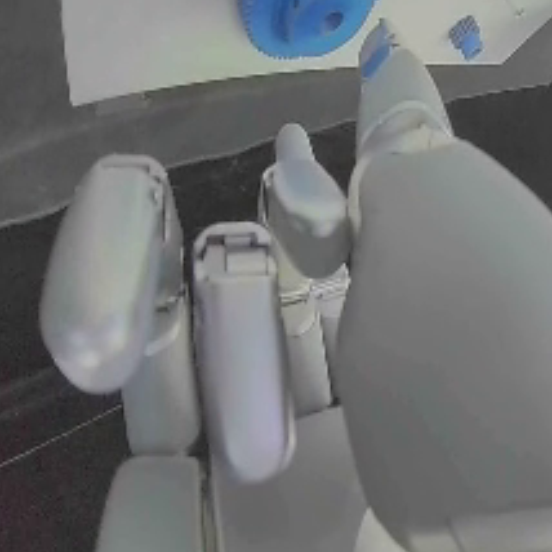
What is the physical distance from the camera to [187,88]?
0.164 m

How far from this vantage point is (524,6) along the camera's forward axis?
0.640ft

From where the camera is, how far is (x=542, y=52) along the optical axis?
0.326 metres

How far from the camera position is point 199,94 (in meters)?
0.172

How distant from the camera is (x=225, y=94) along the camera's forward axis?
0.180 m

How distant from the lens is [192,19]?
0.123m

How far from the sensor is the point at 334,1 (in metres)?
0.107

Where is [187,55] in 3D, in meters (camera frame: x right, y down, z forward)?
(-0.043, -0.074, 0.140)

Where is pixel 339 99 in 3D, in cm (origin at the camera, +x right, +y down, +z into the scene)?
(4.4, -10.5, 24.1)

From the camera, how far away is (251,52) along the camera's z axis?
153mm

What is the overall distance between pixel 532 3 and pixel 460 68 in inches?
3.46

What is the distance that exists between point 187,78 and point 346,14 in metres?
0.079

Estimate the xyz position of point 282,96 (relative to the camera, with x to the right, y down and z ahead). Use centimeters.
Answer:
(0.1, -8.8, 20.7)

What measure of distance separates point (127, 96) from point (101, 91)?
0.013 m

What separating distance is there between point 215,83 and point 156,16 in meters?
0.054

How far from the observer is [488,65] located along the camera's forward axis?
0.975 feet
